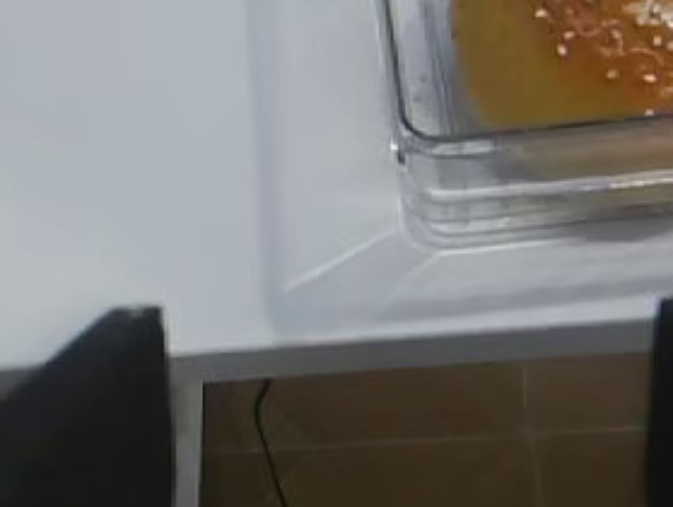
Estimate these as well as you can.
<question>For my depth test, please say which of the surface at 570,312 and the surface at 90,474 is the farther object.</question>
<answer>the surface at 570,312</answer>
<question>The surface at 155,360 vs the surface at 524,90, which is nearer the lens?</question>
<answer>the surface at 155,360</answer>
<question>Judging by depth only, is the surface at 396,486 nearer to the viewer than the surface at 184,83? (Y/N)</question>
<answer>N</answer>
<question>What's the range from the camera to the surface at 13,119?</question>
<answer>32.5 cm</answer>
